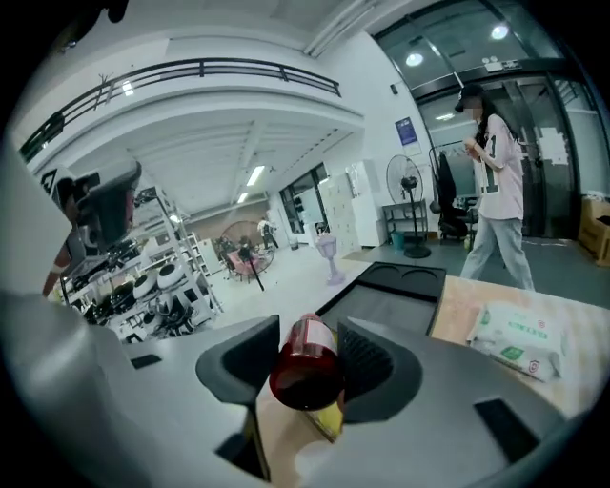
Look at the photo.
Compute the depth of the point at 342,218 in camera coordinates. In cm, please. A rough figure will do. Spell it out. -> Three hundred thirty-four centimetres.
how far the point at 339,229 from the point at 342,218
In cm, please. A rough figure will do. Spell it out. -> Thirty centimetres.
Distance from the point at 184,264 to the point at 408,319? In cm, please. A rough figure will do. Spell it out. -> One hundred sixty-four centimetres.
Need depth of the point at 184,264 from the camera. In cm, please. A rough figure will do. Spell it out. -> One hundred twelve centimetres.
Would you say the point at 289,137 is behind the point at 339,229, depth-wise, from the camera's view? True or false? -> False.
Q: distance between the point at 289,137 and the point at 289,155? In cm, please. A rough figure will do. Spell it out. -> One hundred centimetres.
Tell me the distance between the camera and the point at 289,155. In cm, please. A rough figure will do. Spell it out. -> Three hundred sixty-three centimetres.
